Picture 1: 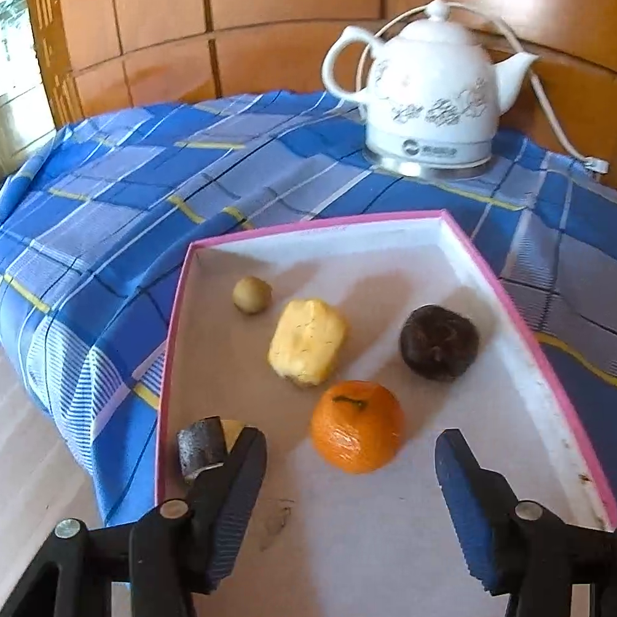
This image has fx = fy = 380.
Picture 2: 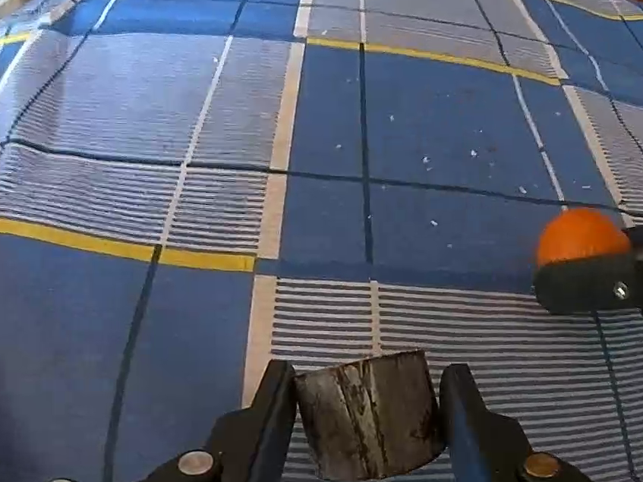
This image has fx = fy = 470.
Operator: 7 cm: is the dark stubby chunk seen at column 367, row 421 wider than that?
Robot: No
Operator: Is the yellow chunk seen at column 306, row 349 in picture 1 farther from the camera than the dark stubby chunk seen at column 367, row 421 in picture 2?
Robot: Yes
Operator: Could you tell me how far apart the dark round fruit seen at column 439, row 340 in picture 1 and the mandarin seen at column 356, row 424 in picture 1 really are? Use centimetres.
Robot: 6.7 cm
